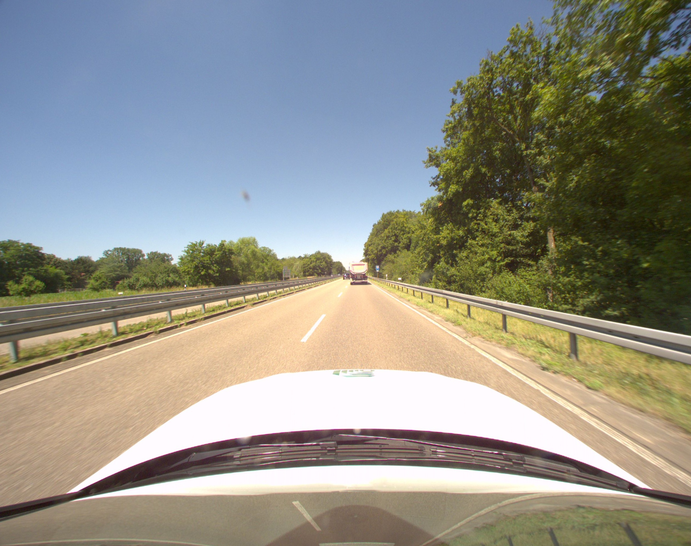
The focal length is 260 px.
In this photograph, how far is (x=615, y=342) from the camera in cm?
352

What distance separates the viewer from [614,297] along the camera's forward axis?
6.10m

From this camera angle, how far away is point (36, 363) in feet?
14.6

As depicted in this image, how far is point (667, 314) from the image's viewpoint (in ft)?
17.0

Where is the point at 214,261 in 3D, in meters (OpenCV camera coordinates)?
(-22.64, -1.68, 42.99)

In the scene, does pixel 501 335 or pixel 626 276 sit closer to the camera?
pixel 501 335

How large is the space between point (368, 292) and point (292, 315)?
444 inches

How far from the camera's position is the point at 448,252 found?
16681 millimetres

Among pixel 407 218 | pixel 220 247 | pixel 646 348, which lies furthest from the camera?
pixel 407 218

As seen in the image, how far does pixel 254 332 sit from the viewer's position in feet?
23.0

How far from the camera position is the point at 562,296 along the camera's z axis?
8300mm

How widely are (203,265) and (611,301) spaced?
45028mm

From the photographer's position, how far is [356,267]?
114ft

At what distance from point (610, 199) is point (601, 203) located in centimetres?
35

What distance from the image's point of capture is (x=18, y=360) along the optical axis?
4.82m

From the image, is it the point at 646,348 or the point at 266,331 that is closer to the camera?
the point at 646,348

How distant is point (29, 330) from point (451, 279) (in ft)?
55.5

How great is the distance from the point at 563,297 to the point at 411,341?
6044 millimetres

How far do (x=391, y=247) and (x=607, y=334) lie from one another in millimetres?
45425

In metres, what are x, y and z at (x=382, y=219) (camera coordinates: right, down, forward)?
(6.94, -11.21, 56.21)

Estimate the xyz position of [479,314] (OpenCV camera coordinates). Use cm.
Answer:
(454, 150, 910)

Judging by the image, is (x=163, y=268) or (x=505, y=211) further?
(x=163, y=268)

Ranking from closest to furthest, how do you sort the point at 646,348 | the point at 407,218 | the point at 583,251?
1. the point at 646,348
2. the point at 583,251
3. the point at 407,218
